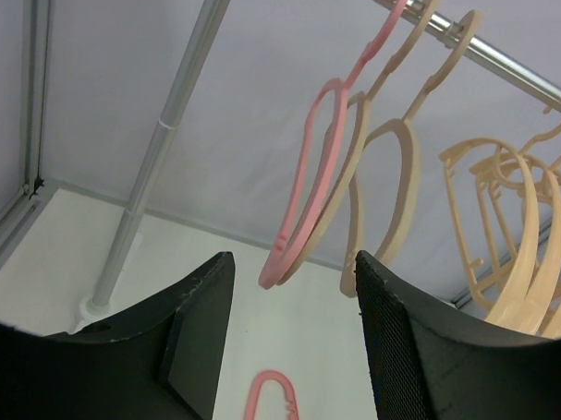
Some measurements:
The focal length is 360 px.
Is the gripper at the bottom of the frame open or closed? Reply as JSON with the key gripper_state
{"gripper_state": "open"}

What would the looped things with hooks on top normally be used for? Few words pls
hanging up clothes

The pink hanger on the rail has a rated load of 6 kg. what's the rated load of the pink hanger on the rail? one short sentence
The pink hanger on the rail is rated for 6 kg.

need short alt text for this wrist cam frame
Pink and beige hangers on a metal rail, above gripper fingers

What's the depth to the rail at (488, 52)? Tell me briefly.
Looking through the camera, the rail at (488, 52) is about 0.342 meters away.

